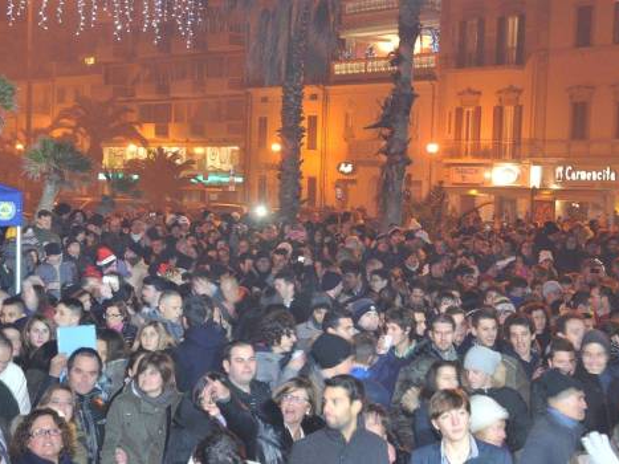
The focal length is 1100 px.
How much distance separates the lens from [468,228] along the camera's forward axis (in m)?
22.3

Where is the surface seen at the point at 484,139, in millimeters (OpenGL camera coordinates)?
(6672, 3514, -41949)

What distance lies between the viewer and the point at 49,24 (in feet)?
233

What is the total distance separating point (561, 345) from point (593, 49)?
32.9 m

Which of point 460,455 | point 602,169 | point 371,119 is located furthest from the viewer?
point 371,119

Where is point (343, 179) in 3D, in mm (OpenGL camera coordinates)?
(1468, 2230, -46978)

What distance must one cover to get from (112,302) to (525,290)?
16.3 ft

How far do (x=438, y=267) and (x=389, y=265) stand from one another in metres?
1.25

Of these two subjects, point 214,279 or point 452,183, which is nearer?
point 214,279

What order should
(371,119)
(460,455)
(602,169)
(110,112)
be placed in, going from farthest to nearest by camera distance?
(110,112) → (371,119) → (602,169) → (460,455)

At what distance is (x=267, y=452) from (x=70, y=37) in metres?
65.9

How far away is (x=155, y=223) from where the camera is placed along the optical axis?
65.2ft

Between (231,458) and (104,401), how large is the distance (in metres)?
2.57

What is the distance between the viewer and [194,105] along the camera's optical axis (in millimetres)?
57406

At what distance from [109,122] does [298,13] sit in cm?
3005

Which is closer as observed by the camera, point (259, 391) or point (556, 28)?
point (259, 391)

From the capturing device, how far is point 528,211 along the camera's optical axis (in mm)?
40914

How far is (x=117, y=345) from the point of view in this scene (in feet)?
27.8

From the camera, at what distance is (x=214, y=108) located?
56.0 metres

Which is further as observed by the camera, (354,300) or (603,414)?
(354,300)

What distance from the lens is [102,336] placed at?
8.53m

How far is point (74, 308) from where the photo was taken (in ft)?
30.4

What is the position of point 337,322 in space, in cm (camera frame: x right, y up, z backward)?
(21, -68, -829)
